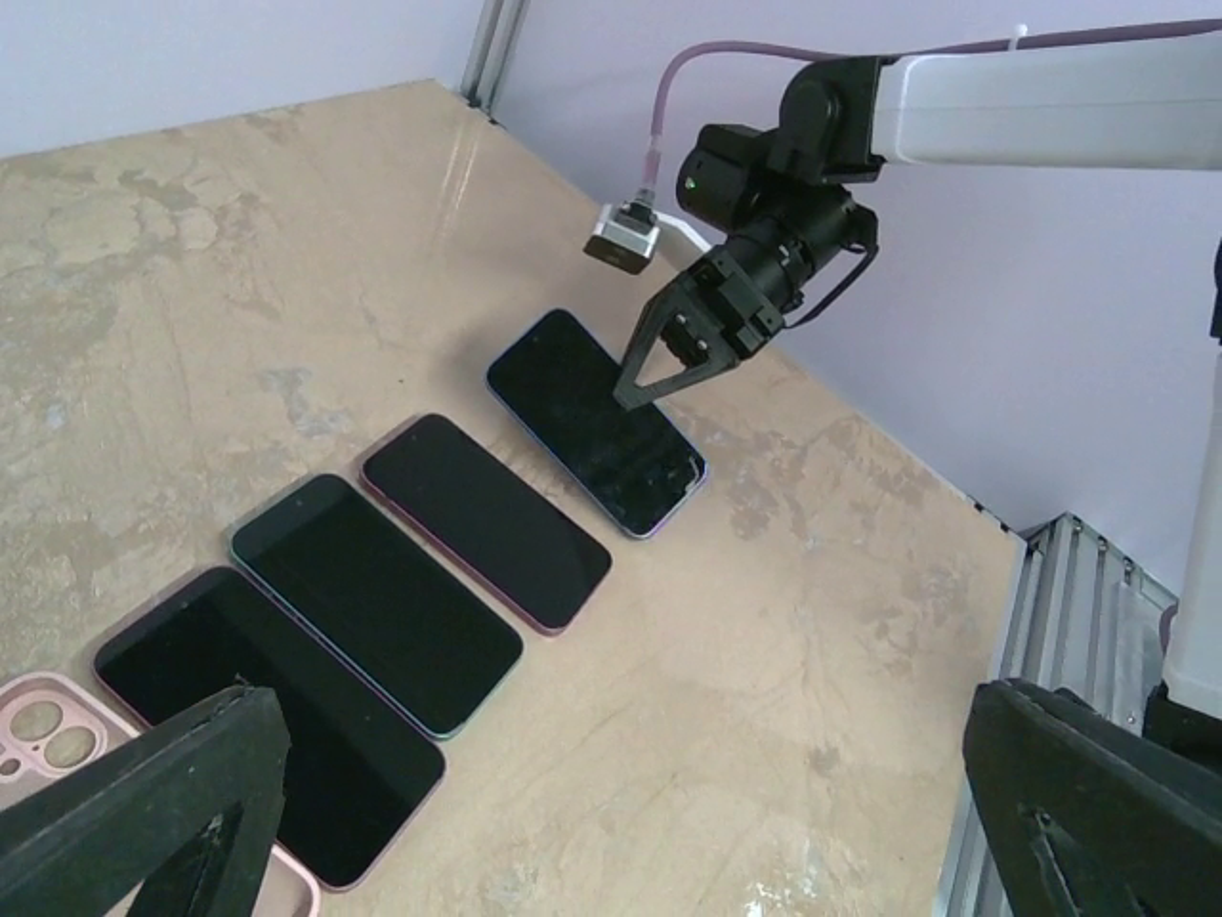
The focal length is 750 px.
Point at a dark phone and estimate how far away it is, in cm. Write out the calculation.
Position in the image: (531, 554)
Opposite edges: (392, 440), (585, 599)
Size in the image = sqrt((585 - 392)^2 + (599 - 440)^2) = 250 px
Physical size ≈ 14.5 cm
Depth = focal length * physical size / size in the image = 750 * 14.5 / 250 = 43.5 cm
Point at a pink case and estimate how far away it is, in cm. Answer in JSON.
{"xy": [44, 744], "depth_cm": 28.6}
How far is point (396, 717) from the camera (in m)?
0.341
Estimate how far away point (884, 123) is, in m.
0.418
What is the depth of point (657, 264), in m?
0.686
